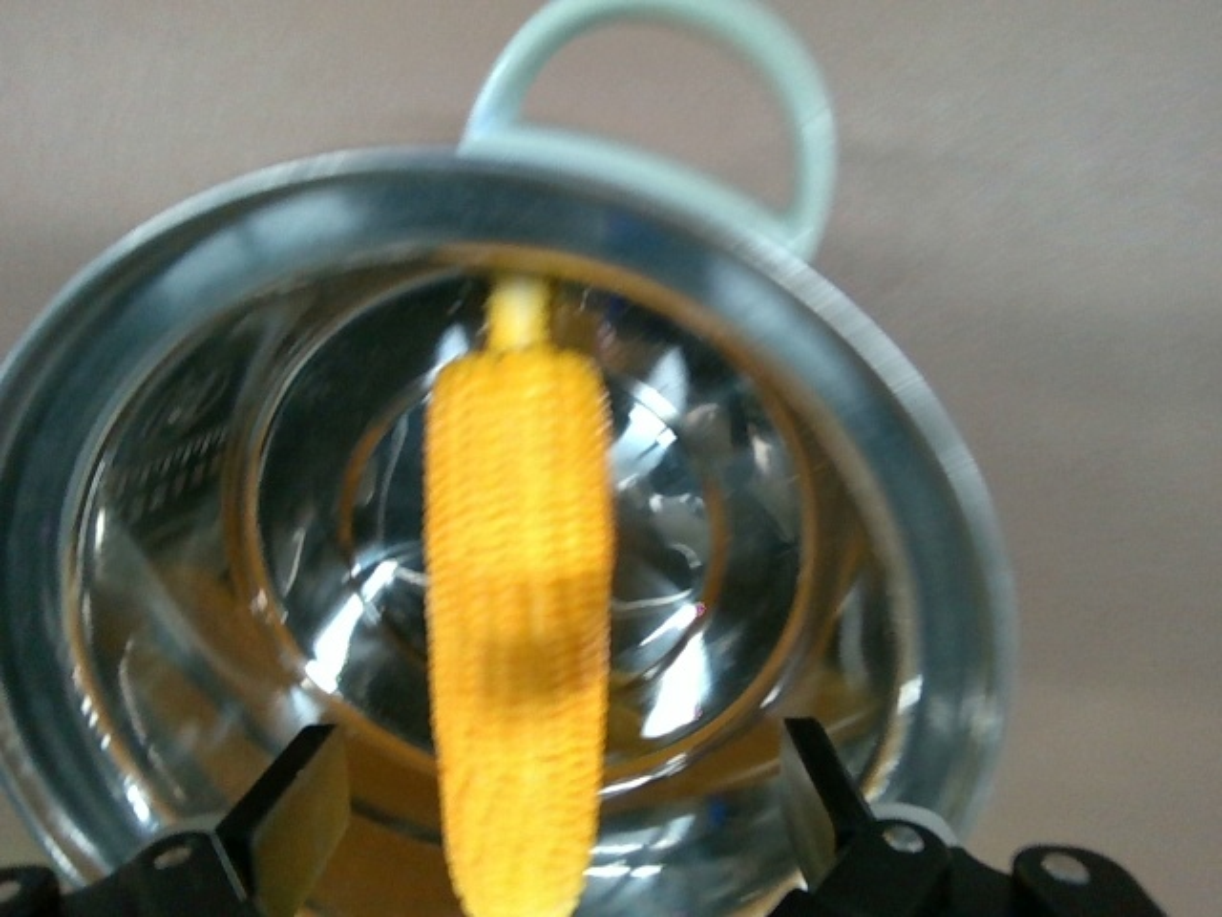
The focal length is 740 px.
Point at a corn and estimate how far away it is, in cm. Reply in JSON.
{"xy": [520, 533], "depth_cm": 18.8}
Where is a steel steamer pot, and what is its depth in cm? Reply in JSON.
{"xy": [214, 574], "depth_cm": 23.8}
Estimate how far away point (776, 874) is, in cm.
24.3
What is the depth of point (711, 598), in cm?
29.7
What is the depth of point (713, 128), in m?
0.249
